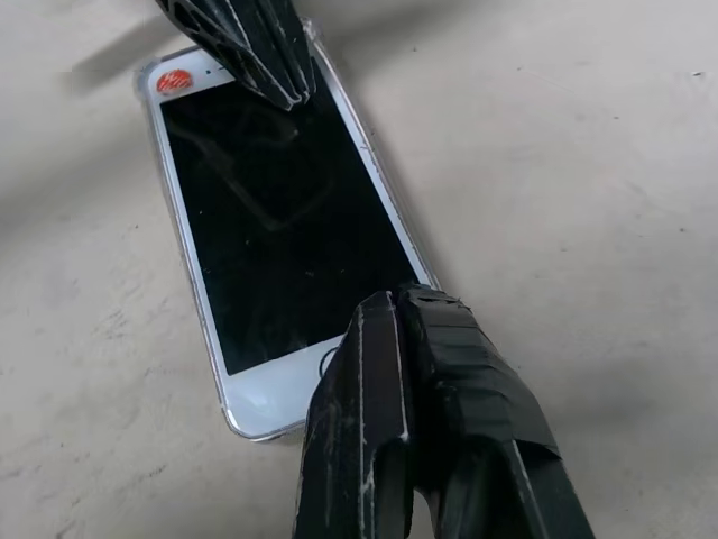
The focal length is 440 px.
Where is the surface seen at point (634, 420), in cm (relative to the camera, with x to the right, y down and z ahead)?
(6.5, 3.5, 10.0)

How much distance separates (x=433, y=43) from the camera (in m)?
0.136

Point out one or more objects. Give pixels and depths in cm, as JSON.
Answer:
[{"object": "red sticker", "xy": [174, 82], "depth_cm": 13.5}]

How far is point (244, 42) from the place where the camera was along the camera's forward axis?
0.114 m

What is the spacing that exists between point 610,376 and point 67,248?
5.72 inches

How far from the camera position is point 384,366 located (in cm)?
6.5

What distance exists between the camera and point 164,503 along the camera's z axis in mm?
101

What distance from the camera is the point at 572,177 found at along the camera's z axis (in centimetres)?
12.0

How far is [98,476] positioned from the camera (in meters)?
0.103

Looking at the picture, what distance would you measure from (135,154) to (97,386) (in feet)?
0.217

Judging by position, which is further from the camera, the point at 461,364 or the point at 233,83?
the point at 233,83

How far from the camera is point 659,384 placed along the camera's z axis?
0.336 feet

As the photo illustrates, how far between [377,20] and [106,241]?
10.7cm

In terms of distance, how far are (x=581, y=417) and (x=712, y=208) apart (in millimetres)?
66

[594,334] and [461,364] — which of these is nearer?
[461,364]

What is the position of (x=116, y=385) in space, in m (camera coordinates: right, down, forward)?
(-0.059, 0.029, 0.109)

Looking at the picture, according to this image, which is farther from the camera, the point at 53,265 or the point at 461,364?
the point at 53,265

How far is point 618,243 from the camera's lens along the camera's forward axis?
0.372ft
